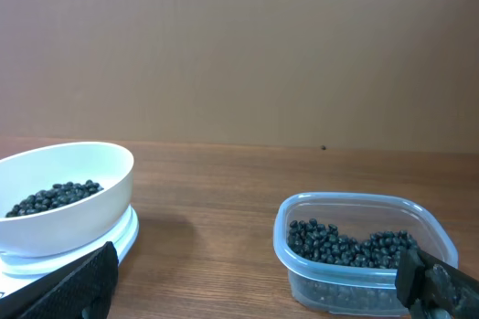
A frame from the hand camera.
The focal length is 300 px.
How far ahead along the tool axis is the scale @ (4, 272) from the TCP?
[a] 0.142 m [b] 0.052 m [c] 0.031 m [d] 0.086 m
[a]
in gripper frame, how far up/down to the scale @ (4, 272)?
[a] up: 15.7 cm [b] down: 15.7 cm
[b]
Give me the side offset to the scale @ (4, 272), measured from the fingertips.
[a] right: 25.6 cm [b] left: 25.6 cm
[b]
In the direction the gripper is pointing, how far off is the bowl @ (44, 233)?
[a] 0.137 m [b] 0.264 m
[a]
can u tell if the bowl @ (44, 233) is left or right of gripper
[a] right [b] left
[b]
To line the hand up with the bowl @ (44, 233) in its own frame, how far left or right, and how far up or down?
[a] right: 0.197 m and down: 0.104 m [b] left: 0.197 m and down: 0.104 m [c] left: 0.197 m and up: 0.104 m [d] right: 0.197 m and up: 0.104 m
[b]
